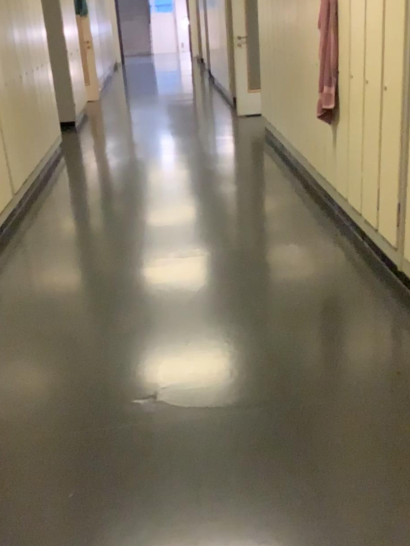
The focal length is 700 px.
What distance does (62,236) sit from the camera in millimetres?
4786

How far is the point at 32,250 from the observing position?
4.56 m

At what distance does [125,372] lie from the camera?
117 inches

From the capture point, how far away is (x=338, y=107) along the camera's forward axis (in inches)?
176

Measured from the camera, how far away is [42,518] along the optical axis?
84.4 inches

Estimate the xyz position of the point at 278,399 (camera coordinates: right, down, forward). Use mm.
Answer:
(284, 488, 2690)

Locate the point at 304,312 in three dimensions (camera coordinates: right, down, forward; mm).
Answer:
(484, 194, 3375)

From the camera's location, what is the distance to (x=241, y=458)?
2353 mm

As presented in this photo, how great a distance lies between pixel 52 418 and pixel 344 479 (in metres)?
1.13

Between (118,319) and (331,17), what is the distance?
8.05ft

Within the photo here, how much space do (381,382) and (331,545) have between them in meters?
0.93

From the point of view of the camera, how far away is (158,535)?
2.03m

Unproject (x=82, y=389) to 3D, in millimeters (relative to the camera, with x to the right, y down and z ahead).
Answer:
(-502, 478, 2869)

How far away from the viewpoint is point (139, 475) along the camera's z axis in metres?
2.31

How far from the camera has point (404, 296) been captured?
11.4 feet
